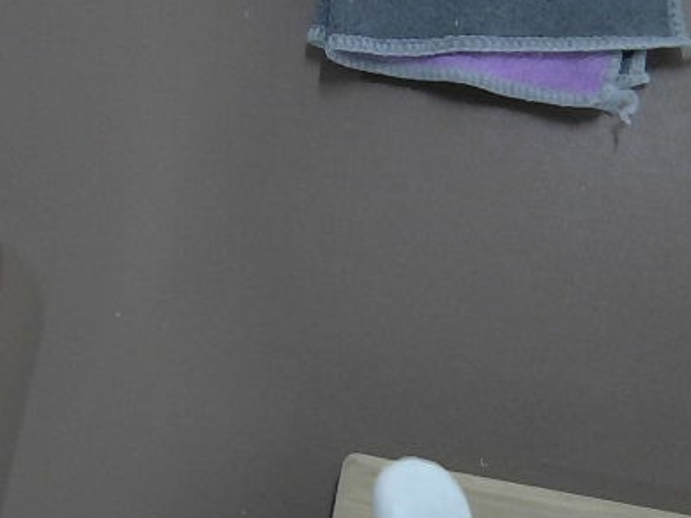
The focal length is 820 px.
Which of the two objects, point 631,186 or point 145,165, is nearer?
point 631,186

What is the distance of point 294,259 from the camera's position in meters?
0.301

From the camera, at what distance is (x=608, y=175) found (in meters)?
0.292

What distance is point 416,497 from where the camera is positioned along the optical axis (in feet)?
0.479

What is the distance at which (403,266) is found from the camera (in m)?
0.295

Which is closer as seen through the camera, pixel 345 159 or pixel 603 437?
pixel 603 437

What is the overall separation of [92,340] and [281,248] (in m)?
0.078

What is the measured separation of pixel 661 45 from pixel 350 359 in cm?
15.7

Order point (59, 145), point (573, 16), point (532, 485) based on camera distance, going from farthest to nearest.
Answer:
point (59, 145), point (573, 16), point (532, 485)

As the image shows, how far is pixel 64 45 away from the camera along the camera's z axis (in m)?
0.329

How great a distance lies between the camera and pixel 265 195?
1.006ft

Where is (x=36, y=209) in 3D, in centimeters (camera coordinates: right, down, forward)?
(-11.8, -1.9, 31.7)

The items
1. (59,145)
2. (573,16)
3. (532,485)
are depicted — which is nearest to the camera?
(532,485)

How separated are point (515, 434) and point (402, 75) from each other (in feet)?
0.446

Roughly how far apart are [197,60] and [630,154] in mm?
166

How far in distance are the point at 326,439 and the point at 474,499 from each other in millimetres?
57

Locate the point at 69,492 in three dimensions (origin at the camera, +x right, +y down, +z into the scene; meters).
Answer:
(-0.099, 0.084, 0.293)

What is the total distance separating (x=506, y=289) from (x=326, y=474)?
9.1 cm

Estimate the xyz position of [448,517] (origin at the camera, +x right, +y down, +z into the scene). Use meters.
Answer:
(0.019, 0.047, 0.146)

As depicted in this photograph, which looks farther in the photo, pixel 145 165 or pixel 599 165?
pixel 145 165

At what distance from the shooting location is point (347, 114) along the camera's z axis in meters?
0.309

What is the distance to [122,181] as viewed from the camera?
1.033 ft

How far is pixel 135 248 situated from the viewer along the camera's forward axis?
30.9 centimetres
